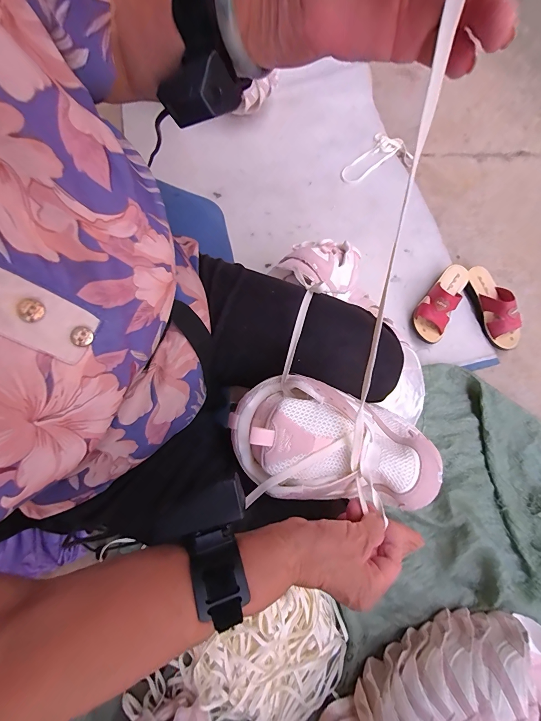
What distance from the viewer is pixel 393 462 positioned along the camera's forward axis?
31.6 centimetres

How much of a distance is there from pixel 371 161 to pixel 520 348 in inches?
27.08

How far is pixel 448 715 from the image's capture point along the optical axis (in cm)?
51.0

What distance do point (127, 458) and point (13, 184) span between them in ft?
0.78

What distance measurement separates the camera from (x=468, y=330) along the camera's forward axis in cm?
84.2

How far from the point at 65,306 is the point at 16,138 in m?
0.08

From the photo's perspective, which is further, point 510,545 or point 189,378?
point 510,545

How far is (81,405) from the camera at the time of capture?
0.21 metres

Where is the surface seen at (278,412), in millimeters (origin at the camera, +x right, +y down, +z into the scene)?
(8, 50, 308)

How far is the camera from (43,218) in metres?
0.18

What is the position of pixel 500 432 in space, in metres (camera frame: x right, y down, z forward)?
(0.550, 0.172, 0.764)

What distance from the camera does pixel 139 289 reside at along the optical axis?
0.23 meters

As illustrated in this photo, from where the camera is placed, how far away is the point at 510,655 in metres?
0.56

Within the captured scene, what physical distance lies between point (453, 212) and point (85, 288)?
101.6 cm

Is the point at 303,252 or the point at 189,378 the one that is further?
the point at 303,252

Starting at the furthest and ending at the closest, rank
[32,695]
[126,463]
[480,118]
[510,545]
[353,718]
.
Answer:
[480,118] → [510,545] → [353,718] → [126,463] → [32,695]

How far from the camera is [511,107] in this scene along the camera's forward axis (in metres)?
1.05

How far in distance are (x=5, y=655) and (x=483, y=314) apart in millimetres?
1006

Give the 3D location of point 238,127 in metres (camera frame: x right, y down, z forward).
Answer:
(-0.101, -0.736, 1.011)

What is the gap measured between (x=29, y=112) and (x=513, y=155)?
134.4 centimetres

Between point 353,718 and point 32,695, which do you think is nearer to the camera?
point 32,695

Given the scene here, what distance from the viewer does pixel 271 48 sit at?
214mm

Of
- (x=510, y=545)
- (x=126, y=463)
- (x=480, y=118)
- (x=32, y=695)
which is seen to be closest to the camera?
(x=32, y=695)
